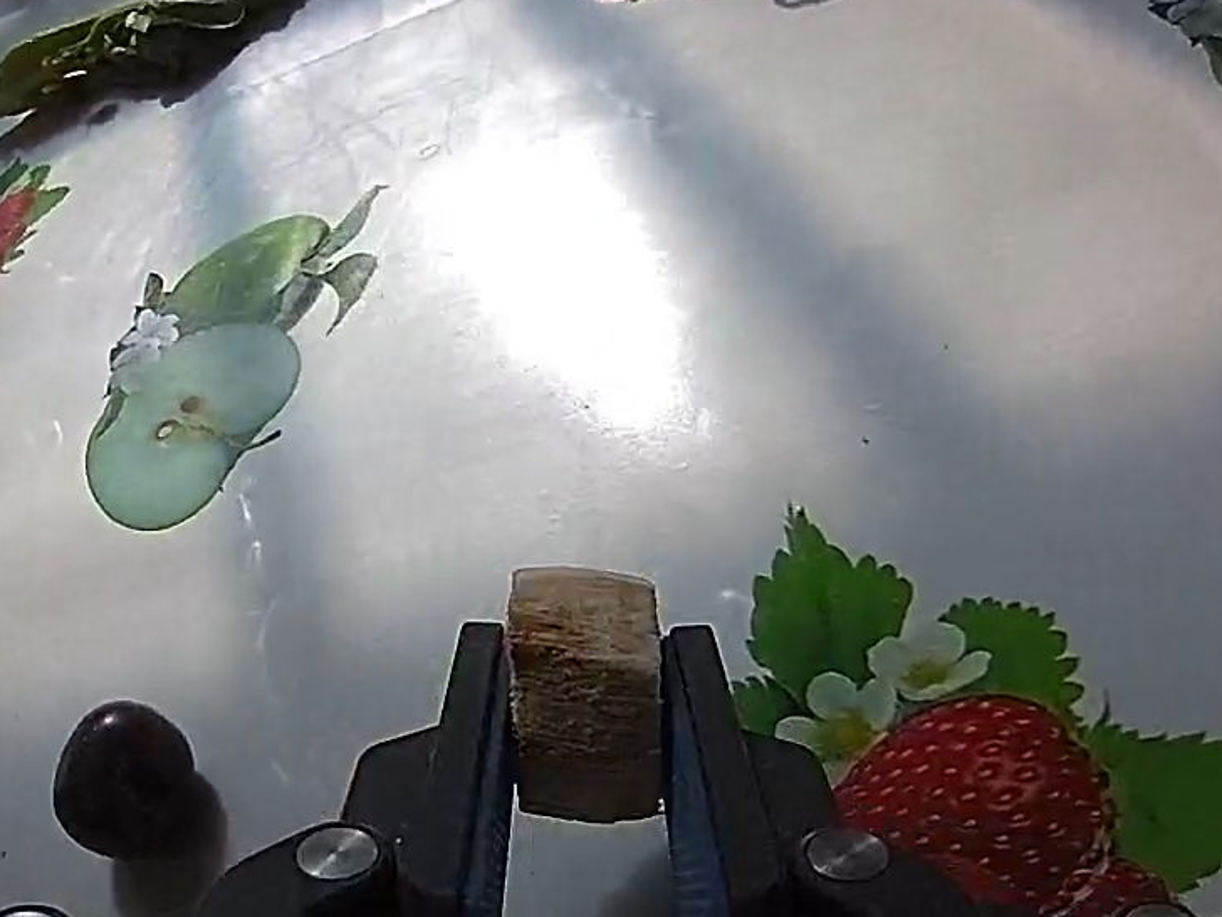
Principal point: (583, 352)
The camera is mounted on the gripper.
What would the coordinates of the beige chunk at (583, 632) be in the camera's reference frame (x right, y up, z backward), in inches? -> (0.0, -1.0, -4.3)
